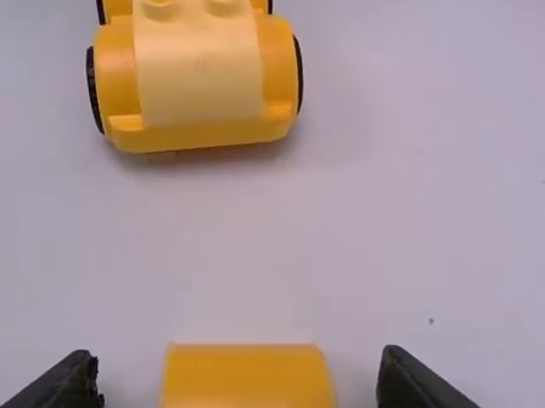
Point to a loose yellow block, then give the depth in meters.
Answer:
(249, 389), 0.085 meters

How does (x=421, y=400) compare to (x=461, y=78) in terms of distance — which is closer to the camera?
(x=421, y=400)

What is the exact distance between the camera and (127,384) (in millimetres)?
105

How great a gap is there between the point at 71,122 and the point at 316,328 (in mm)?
101

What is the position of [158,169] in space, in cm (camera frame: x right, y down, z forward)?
(-3.4, -1.0, 14.2)

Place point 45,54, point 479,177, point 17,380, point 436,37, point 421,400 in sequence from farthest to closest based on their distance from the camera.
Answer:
point 436,37, point 45,54, point 479,177, point 17,380, point 421,400

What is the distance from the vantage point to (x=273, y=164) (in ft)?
0.480

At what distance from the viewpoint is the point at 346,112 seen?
0.535 ft

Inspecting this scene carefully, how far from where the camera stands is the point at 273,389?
3.35 inches

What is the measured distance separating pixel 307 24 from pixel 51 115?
4.12 inches

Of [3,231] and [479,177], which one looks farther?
[479,177]

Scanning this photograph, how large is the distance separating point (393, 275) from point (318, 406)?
0.169ft

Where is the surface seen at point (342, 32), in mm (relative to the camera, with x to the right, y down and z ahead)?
(27, -68, 191)

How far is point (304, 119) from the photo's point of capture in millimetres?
159

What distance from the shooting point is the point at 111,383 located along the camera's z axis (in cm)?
10.4

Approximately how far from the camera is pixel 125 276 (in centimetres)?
12.0

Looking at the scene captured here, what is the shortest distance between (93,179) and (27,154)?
2.4 centimetres

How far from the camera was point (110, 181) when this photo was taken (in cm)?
13.8
